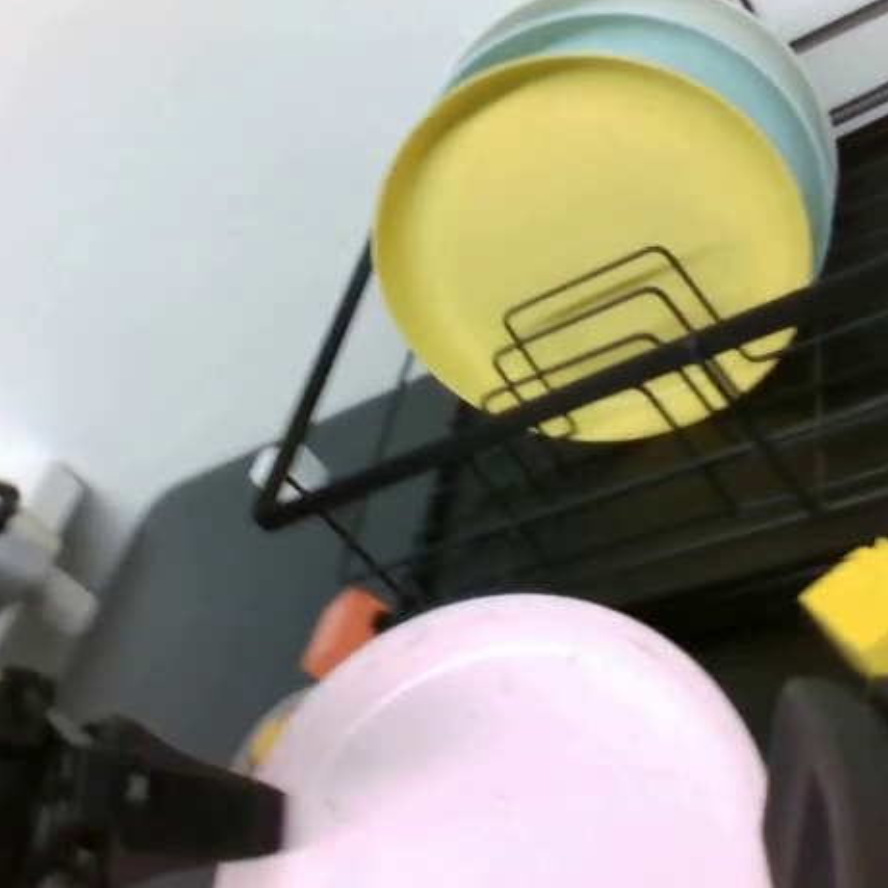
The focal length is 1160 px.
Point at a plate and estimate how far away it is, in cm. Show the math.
Location: (557, 166)
Endpoints: (382, 287), (760, 131)
Span in the image = sqrt((760 - 382)^2 + (287 - 131)^2) = 409 px
True span: about 18.3 cm
Depth = focal length * true span / span in the image = 1160 * 18.3 / 409 = 51.9 cm
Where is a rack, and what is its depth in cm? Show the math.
Location: (873, 434)
Endpoints: (624, 257), (731, 625)
Span in the image = sqrt((731 - 624)^2 + (625 - 257)^2) = 383 px
True span: about 17.5 cm
Depth = focal length * true span / span in the image = 1160 * 17.5 / 383 = 53.0 cm
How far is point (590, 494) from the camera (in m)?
0.561
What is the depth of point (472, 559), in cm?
59.9
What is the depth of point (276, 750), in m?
0.456
